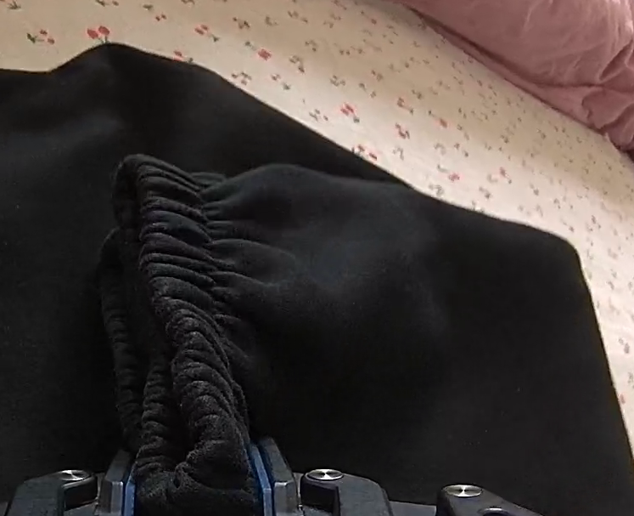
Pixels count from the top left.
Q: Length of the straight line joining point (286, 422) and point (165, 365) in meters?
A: 0.035
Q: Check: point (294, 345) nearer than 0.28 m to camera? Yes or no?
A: Yes
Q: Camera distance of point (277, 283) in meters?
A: 0.152
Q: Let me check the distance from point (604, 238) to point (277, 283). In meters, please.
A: 0.471
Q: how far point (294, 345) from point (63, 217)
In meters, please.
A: 0.078
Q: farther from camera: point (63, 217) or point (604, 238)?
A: point (604, 238)
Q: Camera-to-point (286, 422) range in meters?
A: 0.147
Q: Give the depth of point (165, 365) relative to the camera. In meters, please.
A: 0.129
